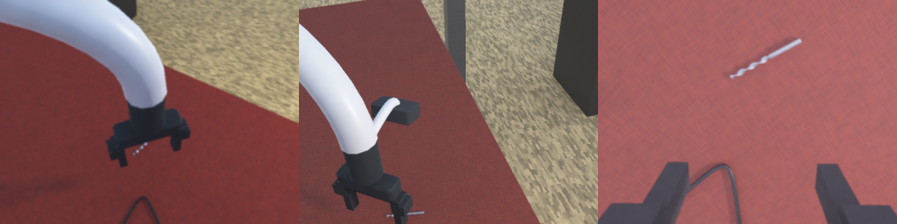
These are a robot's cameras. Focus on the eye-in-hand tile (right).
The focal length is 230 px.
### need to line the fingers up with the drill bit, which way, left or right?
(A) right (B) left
A

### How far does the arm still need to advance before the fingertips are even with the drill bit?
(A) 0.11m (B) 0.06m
B

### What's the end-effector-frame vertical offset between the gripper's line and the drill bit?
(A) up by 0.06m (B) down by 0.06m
A

